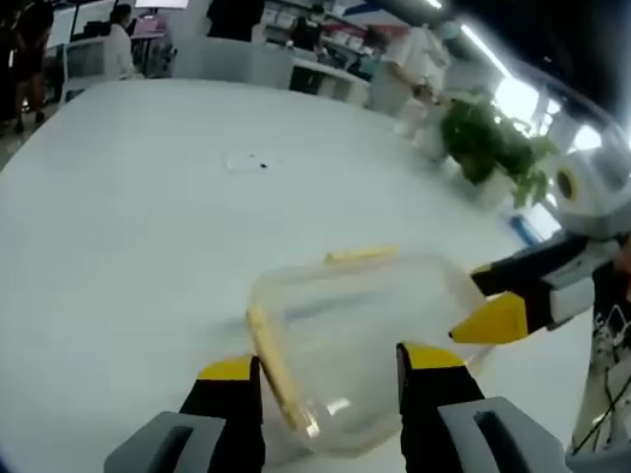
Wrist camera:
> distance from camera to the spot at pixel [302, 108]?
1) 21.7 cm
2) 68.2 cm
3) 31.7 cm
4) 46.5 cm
2) 68.2 cm
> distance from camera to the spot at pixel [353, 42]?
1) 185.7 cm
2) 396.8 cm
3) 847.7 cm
2) 396.8 cm
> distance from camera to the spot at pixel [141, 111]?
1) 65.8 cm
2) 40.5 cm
2) 40.5 cm
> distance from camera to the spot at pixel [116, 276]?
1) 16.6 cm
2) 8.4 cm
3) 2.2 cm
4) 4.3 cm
1) 16.6 cm
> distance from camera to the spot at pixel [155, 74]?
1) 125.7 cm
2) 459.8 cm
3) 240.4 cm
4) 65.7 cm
3) 240.4 cm
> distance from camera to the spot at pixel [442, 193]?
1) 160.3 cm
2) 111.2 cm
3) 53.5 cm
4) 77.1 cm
3) 53.5 cm
